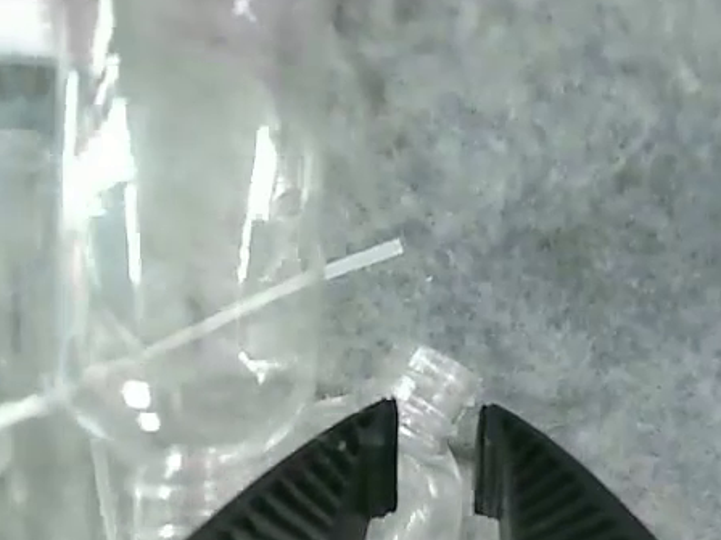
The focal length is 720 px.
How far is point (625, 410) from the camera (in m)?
0.154
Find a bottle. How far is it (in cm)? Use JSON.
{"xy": [189, 81], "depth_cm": 14.8}
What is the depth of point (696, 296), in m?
0.147
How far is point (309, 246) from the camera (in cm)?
15.4
